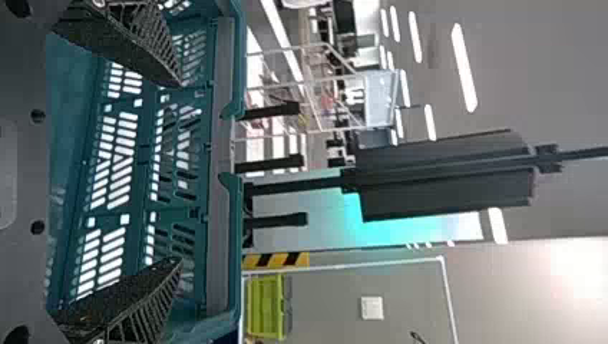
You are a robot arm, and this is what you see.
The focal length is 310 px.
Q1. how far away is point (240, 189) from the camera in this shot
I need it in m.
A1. 0.387 meters

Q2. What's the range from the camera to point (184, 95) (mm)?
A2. 443 millimeters

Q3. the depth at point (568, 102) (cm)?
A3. 228.5 centimeters

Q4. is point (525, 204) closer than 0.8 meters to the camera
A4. nope

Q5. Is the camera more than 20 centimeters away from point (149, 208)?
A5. yep

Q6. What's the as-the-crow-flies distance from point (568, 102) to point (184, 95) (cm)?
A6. 283.8 centimeters

